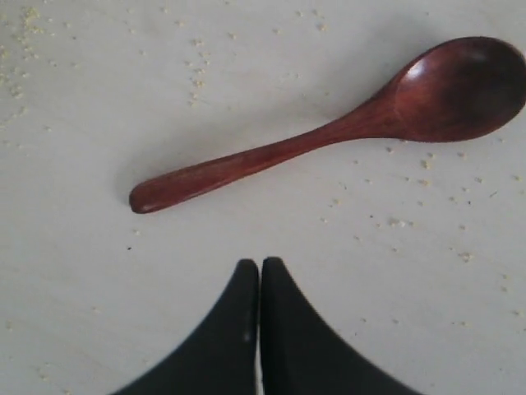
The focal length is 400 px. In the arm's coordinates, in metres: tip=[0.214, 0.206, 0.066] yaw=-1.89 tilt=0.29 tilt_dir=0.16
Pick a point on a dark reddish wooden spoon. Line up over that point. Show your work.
Dark reddish wooden spoon: pixel (463, 88)
Going straight down, the gripper lands at: (277, 232)
Error right in the image: about 0.074 m
Error up in the image: about 0.067 m
Image right, in the arm's axes = (cos(yaw), sin(yaw)) = (cos(-1.89), sin(-1.89)) = (-0.314, -0.949)
Image up, in the arm's axes = (-sin(yaw), cos(yaw)) = (0.949, -0.314)
Move = error right * image right + error up * image up = 0.074 * (-0.314, -0.949) + 0.067 * (0.949, -0.314) = (0.040, -0.091) m
New position = tip + move = (0.214, 0.206) + (0.040, -0.091) = (0.254, 0.115) m
Distance to move = sqrt(0.040^2 + (-0.091)^2) = 0.099 m
Lined up already (within 0.02 m)? 0.099 >= 0.02, so no
